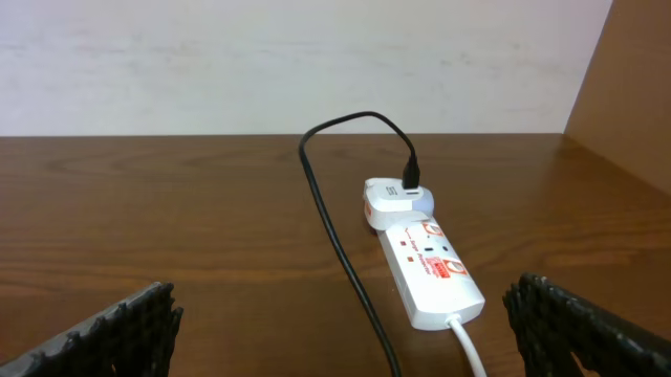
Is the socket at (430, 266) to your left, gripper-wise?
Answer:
No
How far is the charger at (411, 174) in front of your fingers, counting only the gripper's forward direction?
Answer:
25.9 cm or so.
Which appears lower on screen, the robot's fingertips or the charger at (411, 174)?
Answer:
The robot's fingertips are lower in the picture.
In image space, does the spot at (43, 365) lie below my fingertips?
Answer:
Yes.
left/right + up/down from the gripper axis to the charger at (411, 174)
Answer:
It's 8.1 cm to the right and 6.5 cm down in the gripper's frame.
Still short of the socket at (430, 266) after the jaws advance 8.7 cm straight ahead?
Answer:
Yes
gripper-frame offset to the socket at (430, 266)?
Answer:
Using the gripper's own axes, the move from the fingertips to the socket at (430, 266) is 8.8 cm to the right, 12.2 cm down and 17.9 cm forward.
